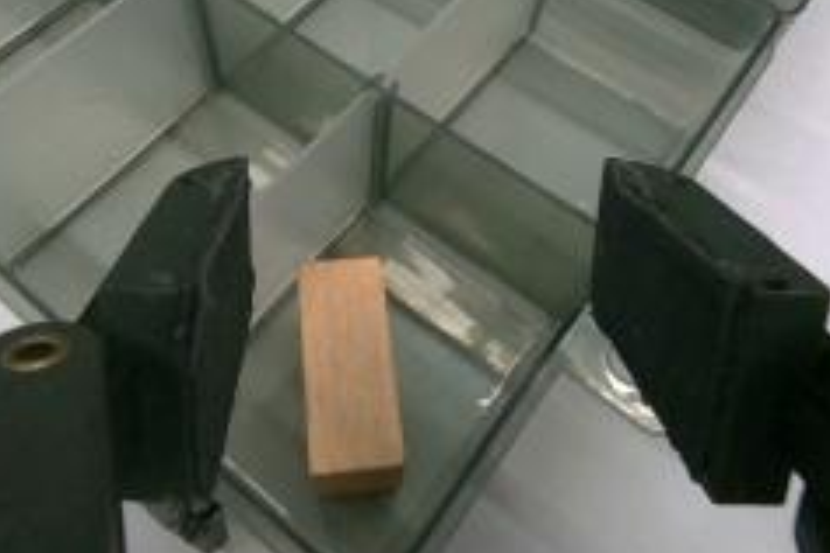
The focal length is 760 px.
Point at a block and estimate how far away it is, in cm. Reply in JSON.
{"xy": [348, 376], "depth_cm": 11.5}
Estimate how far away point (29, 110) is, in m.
0.14
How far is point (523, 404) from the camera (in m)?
0.10
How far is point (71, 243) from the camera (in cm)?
16.0
